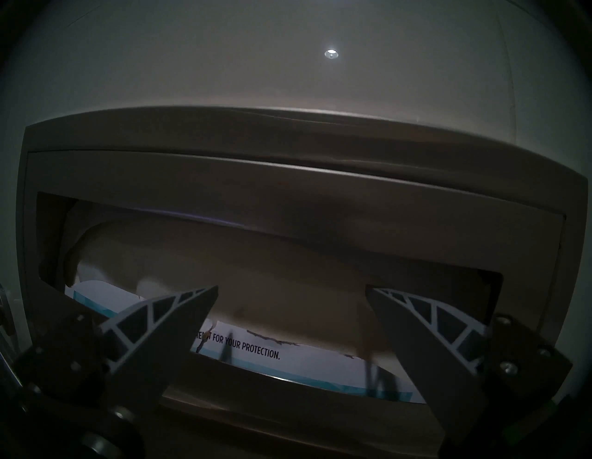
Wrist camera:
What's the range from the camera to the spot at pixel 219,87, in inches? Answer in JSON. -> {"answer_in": 4.5}
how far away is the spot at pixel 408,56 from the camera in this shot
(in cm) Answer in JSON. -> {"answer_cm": 9.7}
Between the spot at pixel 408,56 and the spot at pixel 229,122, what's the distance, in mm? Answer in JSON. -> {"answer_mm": 95}
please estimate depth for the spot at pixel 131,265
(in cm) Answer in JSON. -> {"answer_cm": 16.9}
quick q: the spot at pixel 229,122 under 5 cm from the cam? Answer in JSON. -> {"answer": false}
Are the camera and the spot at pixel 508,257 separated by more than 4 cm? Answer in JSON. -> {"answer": true}
